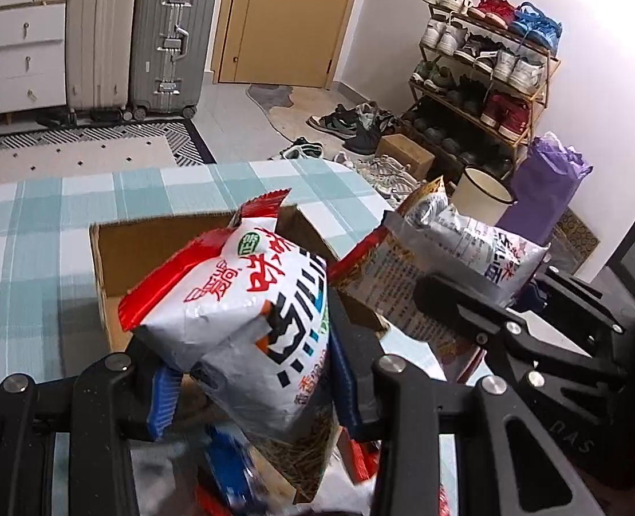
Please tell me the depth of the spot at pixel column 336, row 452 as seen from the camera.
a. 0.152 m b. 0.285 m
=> b. 0.285 m
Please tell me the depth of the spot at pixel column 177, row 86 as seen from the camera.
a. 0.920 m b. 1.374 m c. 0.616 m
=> b. 1.374 m
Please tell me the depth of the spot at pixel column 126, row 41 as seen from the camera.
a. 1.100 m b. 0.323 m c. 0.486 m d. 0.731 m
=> a. 1.100 m
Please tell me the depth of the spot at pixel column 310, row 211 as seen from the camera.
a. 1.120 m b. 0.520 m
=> b. 0.520 m
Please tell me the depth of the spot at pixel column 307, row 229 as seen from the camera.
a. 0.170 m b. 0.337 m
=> b. 0.337 m
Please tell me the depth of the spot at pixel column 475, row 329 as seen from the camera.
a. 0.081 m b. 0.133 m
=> b. 0.133 m
